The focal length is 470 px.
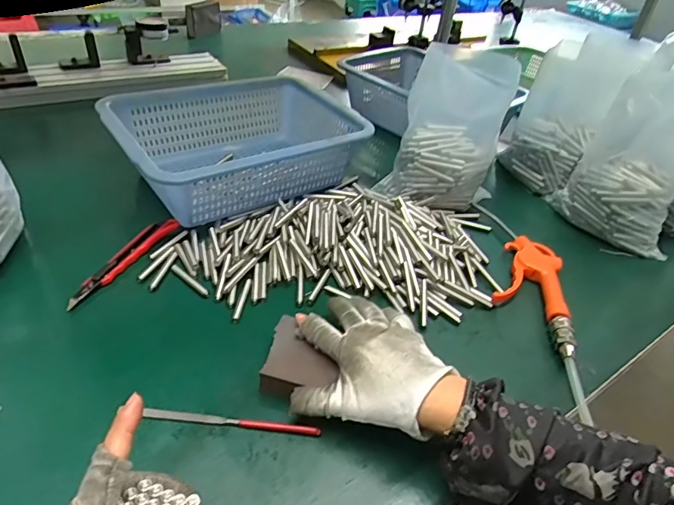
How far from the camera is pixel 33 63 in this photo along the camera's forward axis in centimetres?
86.7

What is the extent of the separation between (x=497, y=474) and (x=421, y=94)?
1.563ft

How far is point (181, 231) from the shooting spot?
0.572 m

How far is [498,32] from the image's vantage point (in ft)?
4.472

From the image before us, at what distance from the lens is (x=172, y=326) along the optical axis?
0.470 meters

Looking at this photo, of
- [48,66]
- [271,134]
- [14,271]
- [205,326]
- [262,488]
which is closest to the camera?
[262,488]

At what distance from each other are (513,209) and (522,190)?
34 millimetres

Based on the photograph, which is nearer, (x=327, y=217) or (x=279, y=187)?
(x=327, y=217)

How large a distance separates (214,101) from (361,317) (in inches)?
18.16

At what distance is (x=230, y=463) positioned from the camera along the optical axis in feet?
1.168

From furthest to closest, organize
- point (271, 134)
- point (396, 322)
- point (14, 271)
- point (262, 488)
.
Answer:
point (271, 134), point (14, 271), point (396, 322), point (262, 488)

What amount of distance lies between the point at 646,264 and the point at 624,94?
24.4 centimetres

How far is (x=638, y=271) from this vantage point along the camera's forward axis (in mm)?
645

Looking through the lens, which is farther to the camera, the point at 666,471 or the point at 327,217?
the point at 327,217

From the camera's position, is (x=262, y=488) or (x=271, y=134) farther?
(x=271, y=134)

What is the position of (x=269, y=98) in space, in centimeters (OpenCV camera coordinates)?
(-10.9, -25.1, 76.8)

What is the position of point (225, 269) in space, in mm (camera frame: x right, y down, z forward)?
(-119, 18, 511)

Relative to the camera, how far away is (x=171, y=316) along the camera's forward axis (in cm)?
48.0

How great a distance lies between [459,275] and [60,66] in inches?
32.35

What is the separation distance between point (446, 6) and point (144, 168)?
0.926m

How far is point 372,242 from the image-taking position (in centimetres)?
55.0

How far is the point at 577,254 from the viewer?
70.6cm

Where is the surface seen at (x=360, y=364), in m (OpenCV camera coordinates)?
(0.019, 0.090, 0.373)
